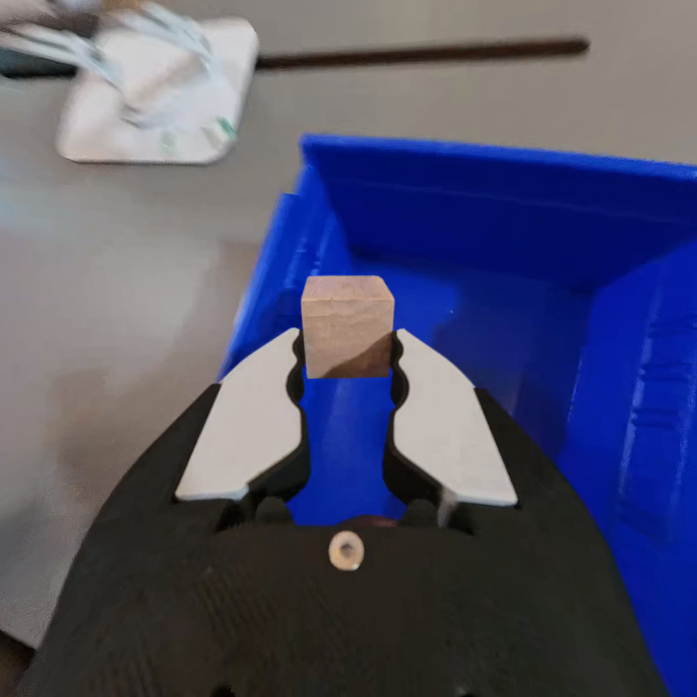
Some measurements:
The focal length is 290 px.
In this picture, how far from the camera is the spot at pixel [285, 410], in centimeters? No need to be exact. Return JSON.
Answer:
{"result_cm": 8}
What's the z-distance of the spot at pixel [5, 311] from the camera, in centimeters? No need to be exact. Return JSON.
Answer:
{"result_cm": 32}
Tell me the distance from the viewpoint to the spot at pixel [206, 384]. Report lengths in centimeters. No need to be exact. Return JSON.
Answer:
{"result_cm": 26}
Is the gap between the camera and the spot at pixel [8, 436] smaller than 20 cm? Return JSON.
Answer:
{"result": false}
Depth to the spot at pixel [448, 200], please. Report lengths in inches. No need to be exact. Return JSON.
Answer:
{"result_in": 7}
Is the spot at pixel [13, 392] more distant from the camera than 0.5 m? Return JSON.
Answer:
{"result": false}
